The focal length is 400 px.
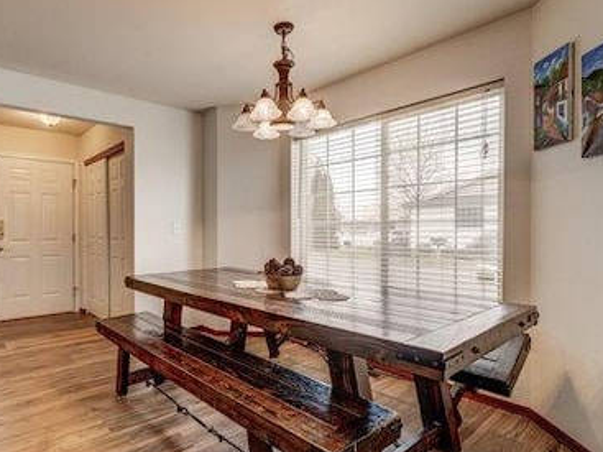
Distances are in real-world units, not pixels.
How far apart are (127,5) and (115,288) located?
10.1 ft

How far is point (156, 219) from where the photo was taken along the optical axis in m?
3.92

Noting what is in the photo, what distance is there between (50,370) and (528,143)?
3.75 metres

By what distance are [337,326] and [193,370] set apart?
2.63 feet

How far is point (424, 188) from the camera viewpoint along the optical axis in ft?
10.2

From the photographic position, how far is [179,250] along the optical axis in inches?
163

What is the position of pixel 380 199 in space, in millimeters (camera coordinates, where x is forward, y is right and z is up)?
(3388, 600, 214)

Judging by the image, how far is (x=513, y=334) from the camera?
1.79 m

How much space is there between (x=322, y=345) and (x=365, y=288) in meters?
0.97

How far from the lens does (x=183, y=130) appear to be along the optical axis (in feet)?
13.6

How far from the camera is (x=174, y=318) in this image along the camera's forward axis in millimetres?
2786

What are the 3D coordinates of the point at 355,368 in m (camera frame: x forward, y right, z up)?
(1.83, 0.22, -0.64)

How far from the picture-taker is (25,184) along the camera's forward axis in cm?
452

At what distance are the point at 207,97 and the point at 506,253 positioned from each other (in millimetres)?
2845

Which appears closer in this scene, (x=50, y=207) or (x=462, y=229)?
(x=462, y=229)

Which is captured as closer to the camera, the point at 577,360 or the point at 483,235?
the point at 577,360

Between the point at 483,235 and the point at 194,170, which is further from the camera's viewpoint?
the point at 194,170

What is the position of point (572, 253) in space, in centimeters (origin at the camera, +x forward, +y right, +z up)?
(233, 137, -15)

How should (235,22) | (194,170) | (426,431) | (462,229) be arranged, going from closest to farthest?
(426,431)
(235,22)
(462,229)
(194,170)

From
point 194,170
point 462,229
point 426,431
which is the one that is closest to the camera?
point 426,431

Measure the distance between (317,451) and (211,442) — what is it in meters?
1.07

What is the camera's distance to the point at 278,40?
2748 millimetres

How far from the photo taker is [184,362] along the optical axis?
1.94 metres
